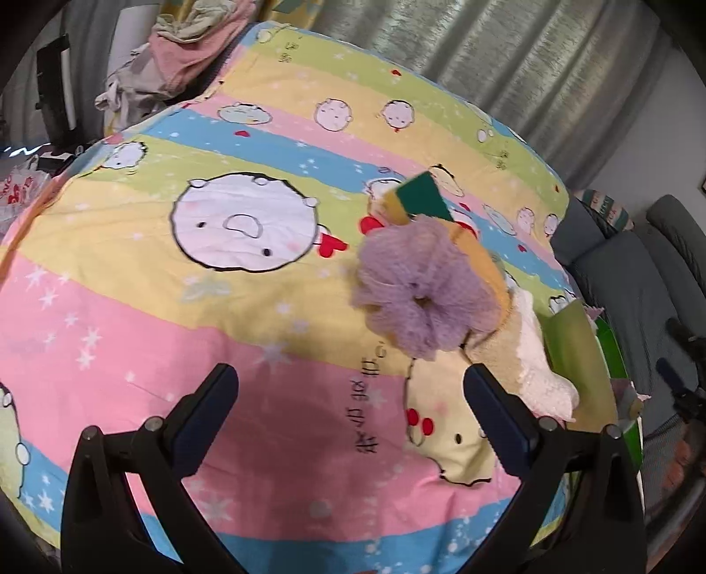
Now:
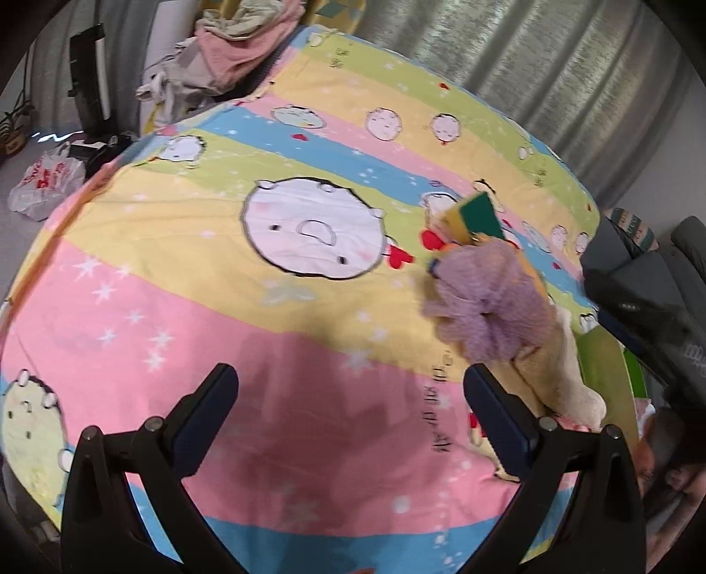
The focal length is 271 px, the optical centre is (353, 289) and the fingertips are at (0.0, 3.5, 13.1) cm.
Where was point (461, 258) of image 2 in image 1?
[382, 239]
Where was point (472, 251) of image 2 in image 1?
[396, 231]
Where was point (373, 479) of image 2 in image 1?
[288, 481]
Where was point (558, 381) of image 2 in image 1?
[518, 370]
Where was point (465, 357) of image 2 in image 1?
[398, 348]
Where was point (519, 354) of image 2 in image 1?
[468, 342]
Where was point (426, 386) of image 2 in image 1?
[353, 380]
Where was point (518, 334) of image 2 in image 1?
[459, 320]
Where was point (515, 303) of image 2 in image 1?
[448, 285]
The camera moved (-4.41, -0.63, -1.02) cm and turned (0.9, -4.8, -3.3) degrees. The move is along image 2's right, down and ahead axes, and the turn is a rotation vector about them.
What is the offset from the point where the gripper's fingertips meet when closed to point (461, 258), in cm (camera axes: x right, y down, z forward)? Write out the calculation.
In image 1: (382, 239)
Lens distortion: too large to triangulate
Estimated depth ≈ 19.4 cm
Right of the camera ≈ 8.2 cm
Down from the camera ≈ -2.4 cm
From the fingertips = (right, down, depth) - fingertips = (8.2, -2.4, 19.4) - (0.0, 3.5, 13.1) = (8.2, -5.9, 6.3) cm
Between the fingers? no
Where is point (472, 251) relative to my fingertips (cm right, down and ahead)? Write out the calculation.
In image 1: (396, 231)
Lens distortion: too large to triangulate
Estimated depth ≈ 19.3 cm
Right of the camera ≈ 9.1 cm
Down from the camera ≈ -2.9 cm
From the fingertips = (right, down, depth) - fingertips = (9.1, -2.9, 19.3) - (0.0, 3.5, 13.1) = (9.1, -6.4, 6.2) cm
Between the fingers? no
